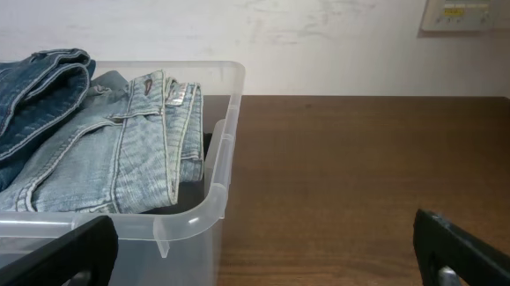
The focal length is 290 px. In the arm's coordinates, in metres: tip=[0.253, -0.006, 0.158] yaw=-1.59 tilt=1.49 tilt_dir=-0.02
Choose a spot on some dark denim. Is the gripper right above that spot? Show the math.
Dark denim: at (30, 91)
Going straight down, the gripper lands: below the picture
Error right in the picture ≈ -0.200 m
Error up in the picture ≈ 0.169 m
Picture right, in the arm's axes = (cos(yaw), sin(yaw)) = (cos(-1.59), sin(-1.59)) = (-0.019, -1.000)
Picture up, in the arm's axes = (-sin(yaw), cos(yaw)) = (1.000, -0.019)
Move = error right * picture right + error up * picture up = -0.200 * (-0.019, -1.000) + 0.169 * (1.000, -0.019) = (0.173, 0.197) m
Goal = tip + move = (0.253, -0.006) + (0.173, 0.197) = (0.426, 0.191) m
Length of the move = sqrt(0.173^2 + 0.197^2) = 0.262 m
Lined up (within 0.02 m)? 0.262 >= 0.02, so no
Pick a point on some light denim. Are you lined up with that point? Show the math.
Light denim: at (110, 165)
Going straight down, the gripper lands: below the picture
Error right in the picture ≈ -0.108 m
Error up in the picture ≈ 0.106 m
Picture right, in the arm's axes = (cos(yaw), sin(yaw)) = (cos(-1.59), sin(-1.59)) = (-0.019, -1.000)
Picture up, in the arm's axes = (-sin(yaw), cos(yaw)) = (1.000, -0.019)
Move = error right * picture right + error up * picture up = -0.108 * (-0.019, -1.000) + 0.106 * (1.000, -0.019) = (0.108, 0.106) m
Goal = tip + move = (0.253, -0.006) + (0.108, 0.106) = (0.361, 0.100) m
Length of the move = sqrt(0.108^2 + 0.106^2) = 0.151 m
Lined up (within 0.02 m)? 0.151 >= 0.02, so no
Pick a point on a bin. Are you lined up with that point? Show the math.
Bin: at (169, 242)
Going straight down, the gripper lands: below the picture
Error right in the picture ≈ -0.042 m
Error up in the picture ≈ 0.029 m
Picture right, in the arm's axes = (cos(yaw), sin(yaw)) = (cos(-1.59), sin(-1.59)) = (-0.019, -1.000)
Picture up, in the arm's axes = (-sin(yaw), cos(yaw)) = (1.000, -0.019)
Move = error right * picture right + error up * picture up = -0.042 * (-0.019, -1.000) + 0.029 * (1.000, -0.019) = (0.030, 0.041) m
Goal = tip + move = (0.253, -0.006) + (0.030, 0.041) = (0.283, 0.035) m
Length of the move = sqrt(0.030^2 + 0.041^2) = 0.051 m
Lined up (within 0.02 m)? 0.051 >= 0.02, so no
